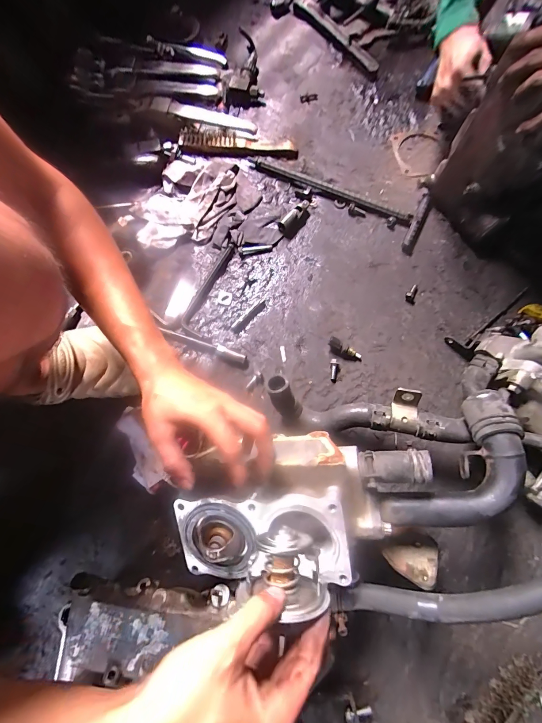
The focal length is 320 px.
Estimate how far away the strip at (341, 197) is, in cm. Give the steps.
Opposite edges: (251, 162), (410, 222)
Physical size ≈ 32.0 cm
Size in pixels = √((410 − 251)² + (222 − 162)²) = 170 px
Depth = focal length × physical size ÷ size in pixels = 320 × 32.0 ÷ 170 = 60.2 cm
